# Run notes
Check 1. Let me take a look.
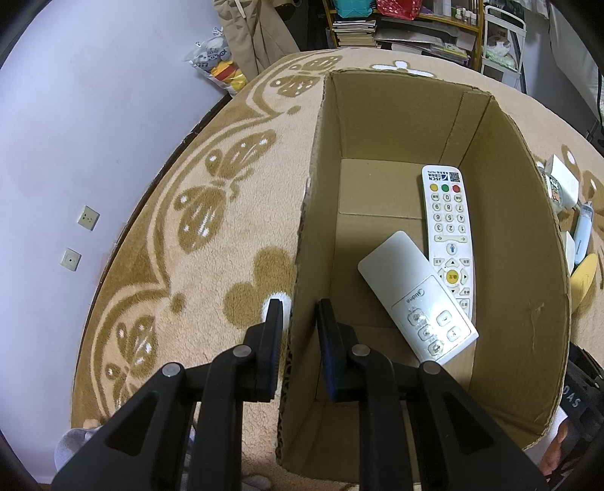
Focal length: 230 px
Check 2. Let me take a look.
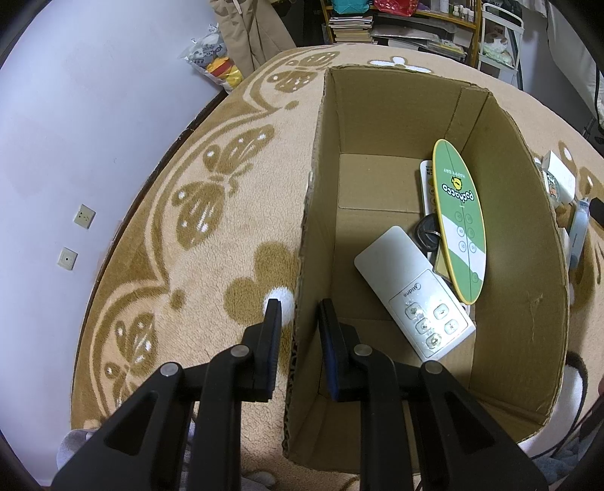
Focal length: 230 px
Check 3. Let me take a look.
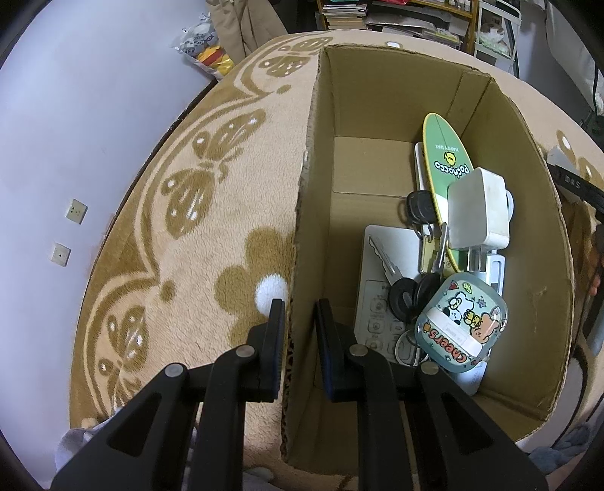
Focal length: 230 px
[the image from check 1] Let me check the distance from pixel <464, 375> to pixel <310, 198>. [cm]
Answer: 18.7cm
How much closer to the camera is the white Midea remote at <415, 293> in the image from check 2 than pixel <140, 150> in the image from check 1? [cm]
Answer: 65.8cm
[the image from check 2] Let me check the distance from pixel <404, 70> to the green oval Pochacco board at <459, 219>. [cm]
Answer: 12.6cm
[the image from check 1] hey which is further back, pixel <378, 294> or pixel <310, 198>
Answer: pixel <378, 294>
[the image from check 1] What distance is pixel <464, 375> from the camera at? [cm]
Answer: 13.4cm
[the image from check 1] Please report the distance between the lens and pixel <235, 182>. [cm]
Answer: 28.0cm
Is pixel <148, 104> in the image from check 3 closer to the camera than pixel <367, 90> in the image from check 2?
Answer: nope
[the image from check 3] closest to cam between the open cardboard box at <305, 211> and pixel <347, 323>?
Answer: the open cardboard box at <305, 211>
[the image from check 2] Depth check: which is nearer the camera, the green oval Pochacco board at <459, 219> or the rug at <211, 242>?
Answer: the green oval Pochacco board
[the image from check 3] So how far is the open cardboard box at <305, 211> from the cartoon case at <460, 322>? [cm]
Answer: 10.8cm
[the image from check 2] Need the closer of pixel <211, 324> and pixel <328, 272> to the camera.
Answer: pixel <328, 272>
